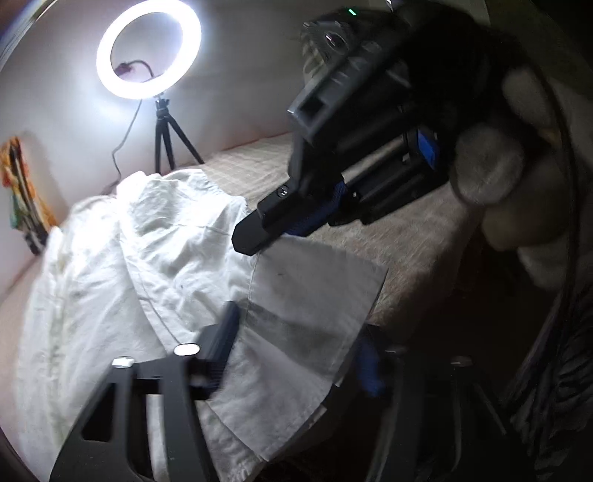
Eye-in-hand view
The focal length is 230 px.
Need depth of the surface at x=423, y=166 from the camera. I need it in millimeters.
Approx. 98 millimeters
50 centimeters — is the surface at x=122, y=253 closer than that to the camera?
Yes
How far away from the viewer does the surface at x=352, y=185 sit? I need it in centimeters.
Approx. 11.9 centimeters
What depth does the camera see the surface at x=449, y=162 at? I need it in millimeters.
Approx. 82 millimeters
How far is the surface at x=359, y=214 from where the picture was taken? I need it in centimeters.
Approx. 12.0 centimeters
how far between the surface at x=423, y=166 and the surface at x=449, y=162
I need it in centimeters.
Approx. 1.7 centimeters
